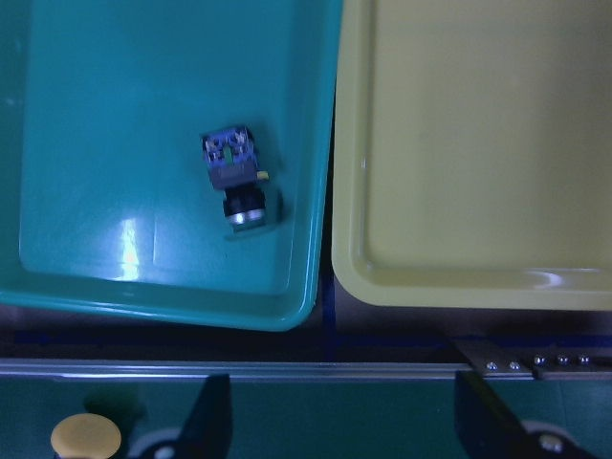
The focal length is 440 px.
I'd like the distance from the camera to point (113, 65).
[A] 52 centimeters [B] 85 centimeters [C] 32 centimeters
C

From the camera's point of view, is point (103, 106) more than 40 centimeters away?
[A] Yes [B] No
B

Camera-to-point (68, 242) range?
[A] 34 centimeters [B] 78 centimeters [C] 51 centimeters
A

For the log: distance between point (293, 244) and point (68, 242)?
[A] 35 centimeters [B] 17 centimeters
B

